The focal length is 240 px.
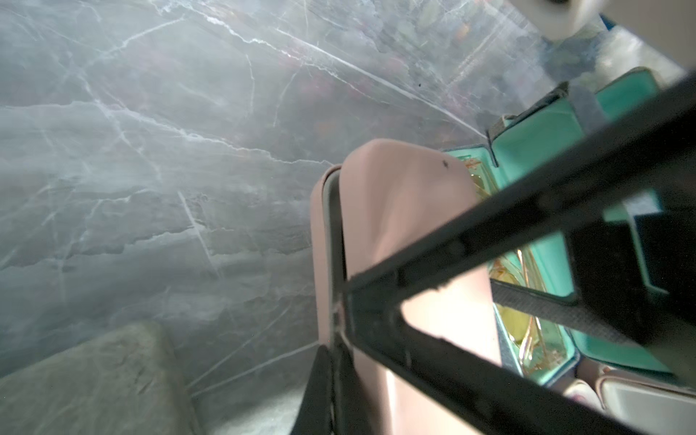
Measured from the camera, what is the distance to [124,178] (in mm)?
130

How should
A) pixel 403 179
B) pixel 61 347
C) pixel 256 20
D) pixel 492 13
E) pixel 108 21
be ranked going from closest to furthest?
pixel 403 179 → pixel 61 347 → pixel 108 21 → pixel 256 20 → pixel 492 13

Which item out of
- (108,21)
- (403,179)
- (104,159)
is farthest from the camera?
(108,21)

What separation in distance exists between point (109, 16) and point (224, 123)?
9.4cm

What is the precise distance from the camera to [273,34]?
188 mm

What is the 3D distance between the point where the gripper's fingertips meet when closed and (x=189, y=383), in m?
0.077

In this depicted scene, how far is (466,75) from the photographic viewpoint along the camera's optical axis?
25.1 centimetres

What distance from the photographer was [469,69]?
10.08 inches

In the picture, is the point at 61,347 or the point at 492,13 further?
the point at 492,13

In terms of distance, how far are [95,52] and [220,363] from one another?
0.598ft

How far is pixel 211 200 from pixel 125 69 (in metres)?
0.093

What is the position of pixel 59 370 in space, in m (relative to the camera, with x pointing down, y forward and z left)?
(0.047, 0.079, 0.092)

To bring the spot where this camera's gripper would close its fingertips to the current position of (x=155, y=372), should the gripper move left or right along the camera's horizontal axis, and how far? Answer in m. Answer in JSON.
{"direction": "left", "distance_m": 0.067}

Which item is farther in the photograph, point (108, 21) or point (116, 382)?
point (108, 21)

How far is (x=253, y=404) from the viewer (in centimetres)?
12.0

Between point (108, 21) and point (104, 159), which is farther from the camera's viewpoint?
point (108, 21)

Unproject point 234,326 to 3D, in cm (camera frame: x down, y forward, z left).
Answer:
(5.3, 12.7, 5.5)

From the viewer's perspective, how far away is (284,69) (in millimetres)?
182

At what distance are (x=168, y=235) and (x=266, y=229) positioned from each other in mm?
50

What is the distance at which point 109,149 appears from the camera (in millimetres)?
132

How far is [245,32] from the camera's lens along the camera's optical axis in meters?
0.181

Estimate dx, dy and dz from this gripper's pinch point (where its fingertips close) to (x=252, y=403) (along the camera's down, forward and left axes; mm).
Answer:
(36, 25, 44)

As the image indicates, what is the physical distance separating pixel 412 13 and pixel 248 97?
204 millimetres

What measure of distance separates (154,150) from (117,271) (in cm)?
6.4

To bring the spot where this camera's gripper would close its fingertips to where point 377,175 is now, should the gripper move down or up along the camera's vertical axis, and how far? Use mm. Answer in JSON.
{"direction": "up", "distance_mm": 63}

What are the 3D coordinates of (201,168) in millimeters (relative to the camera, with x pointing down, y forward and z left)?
(-27, 144, 82)

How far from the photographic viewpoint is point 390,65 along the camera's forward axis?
21.9 centimetres
